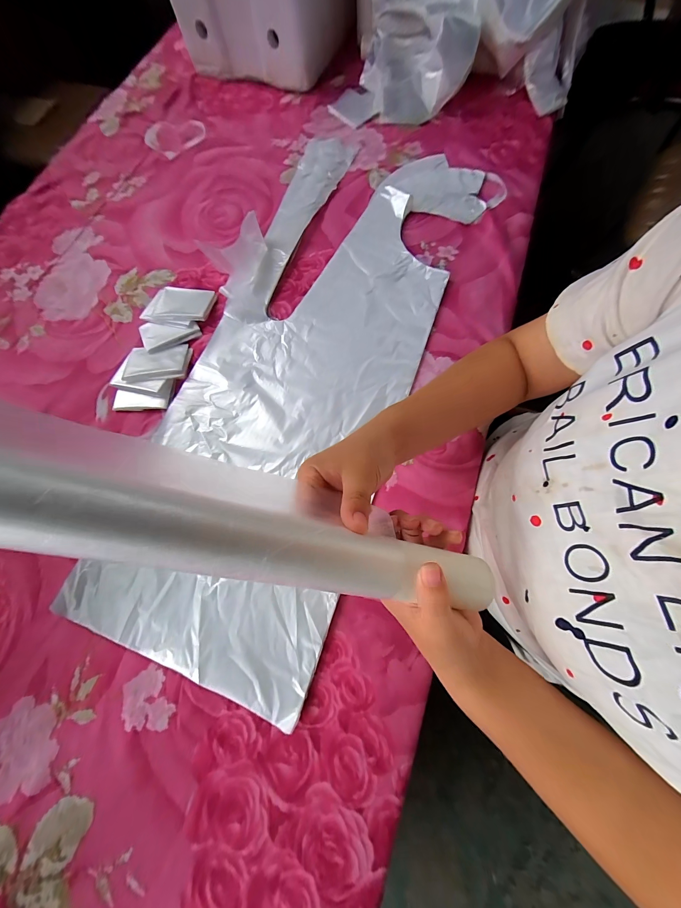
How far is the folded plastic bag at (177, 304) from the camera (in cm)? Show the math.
Opposite edges: (140, 318), (215, 293)
Actual size ≈ 12.5 cm
Size in pixels = √((215 - 140)² + (318 - 293)²) = 79 px
Focal length ≈ 300 px
Depth = focal length × actual size / size in pixels = 300 × 12.5 / 79 = 47.5 cm
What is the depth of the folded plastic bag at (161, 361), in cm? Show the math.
Opposite edges: (124, 366), (189, 361)
Actual size ≈ 9.7 cm
Size in pixels = √((189 - 124)² + (366 - 361)²) = 65 px
Depth = focal length × actual size / size in pixels = 300 × 9.7 / 65 = 44.8 cm
